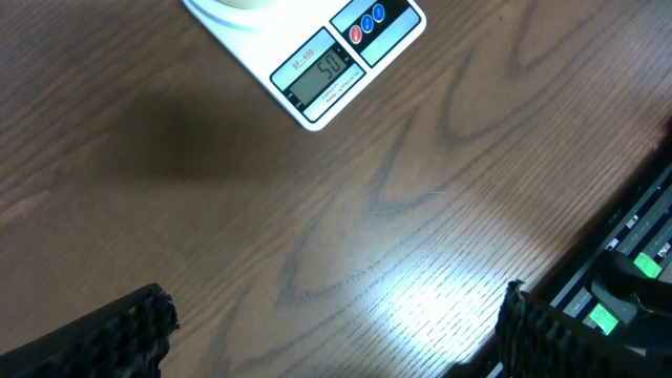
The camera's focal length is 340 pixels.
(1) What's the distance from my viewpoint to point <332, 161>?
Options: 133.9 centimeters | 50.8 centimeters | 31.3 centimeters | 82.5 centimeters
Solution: 31.3 centimeters
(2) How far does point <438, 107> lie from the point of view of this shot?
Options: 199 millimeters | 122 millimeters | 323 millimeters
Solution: 323 millimeters
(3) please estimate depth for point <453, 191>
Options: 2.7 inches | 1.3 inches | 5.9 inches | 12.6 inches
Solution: 12.6 inches
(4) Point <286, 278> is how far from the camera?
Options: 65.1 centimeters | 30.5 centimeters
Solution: 30.5 centimeters
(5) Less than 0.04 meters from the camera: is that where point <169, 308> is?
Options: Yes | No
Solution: No
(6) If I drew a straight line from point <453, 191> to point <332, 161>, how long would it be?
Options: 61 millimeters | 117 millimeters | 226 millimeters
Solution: 117 millimeters
